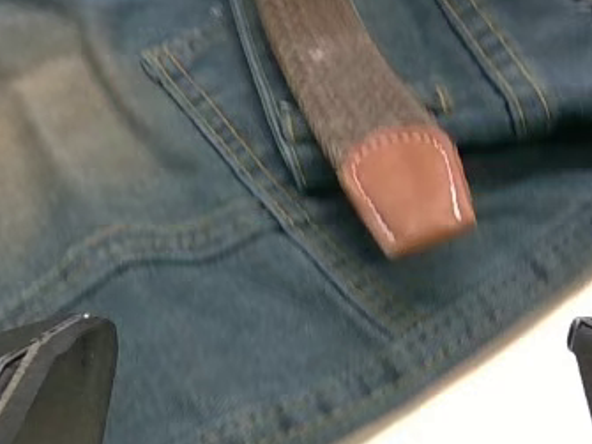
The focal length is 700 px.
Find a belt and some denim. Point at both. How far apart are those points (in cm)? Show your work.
Belt: pixel (349, 96), depth ≈ 22.9 cm
Denim: pixel (18, 107), depth ≈ 28.0 cm
Offset in the image plane ≈ 13.1 cm
Depth offset = 28.0 − 22.9 = 5.1 cm
Distance = √(offset in the image plane² + depth offset²) = √(13.1² + 5.1²) = 14.1 cm
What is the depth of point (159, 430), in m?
0.20
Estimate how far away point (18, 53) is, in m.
0.29
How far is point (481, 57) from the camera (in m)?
0.25
